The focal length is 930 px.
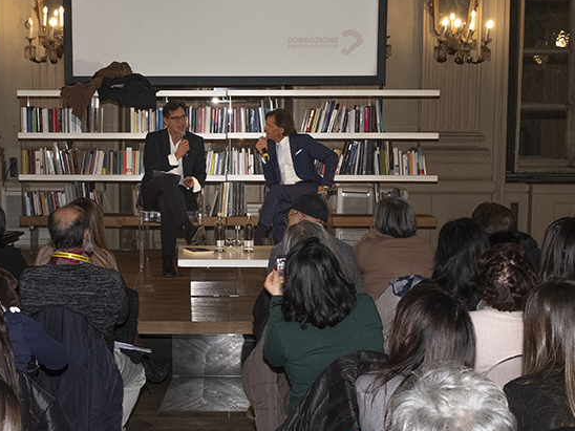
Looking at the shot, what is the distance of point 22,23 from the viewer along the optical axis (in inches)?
333

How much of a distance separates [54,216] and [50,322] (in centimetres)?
53

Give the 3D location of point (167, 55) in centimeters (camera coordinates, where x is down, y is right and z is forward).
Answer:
(-145, -108, 829)

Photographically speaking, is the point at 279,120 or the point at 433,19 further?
the point at 433,19

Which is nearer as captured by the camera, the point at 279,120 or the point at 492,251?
the point at 492,251

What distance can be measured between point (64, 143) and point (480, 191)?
12.7ft

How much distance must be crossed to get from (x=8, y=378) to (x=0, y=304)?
1.07 feet

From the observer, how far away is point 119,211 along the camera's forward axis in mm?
8758

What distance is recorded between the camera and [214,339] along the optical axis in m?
5.56

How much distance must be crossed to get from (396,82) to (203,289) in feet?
11.5

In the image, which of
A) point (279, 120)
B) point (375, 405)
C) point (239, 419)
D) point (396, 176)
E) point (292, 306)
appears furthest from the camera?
point (396, 176)

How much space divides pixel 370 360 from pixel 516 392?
1.44 ft

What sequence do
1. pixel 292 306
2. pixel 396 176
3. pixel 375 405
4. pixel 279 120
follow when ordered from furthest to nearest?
pixel 396 176 > pixel 279 120 > pixel 292 306 > pixel 375 405

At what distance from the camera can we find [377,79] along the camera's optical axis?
843 centimetres

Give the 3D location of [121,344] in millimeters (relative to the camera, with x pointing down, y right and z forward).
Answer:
(603, -776, 4265)

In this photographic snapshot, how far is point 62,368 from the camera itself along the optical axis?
3192 mm

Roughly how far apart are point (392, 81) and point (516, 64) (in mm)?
1206

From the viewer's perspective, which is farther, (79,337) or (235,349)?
(235,349)

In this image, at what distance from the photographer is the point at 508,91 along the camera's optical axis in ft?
29.7

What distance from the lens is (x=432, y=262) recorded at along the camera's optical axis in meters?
4.83

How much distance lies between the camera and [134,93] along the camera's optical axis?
782 centimetres

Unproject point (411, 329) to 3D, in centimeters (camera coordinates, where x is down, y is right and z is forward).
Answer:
(31, 33, 254)

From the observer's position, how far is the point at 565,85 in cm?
993
